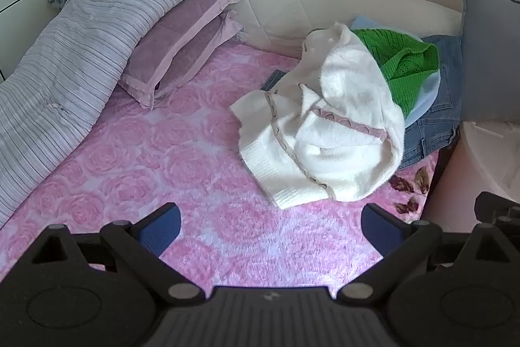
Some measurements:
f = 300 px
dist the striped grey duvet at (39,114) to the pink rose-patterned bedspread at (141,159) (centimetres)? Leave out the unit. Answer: 37
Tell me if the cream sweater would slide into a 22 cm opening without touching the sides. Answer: no
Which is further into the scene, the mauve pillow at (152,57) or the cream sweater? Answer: mauve pillow
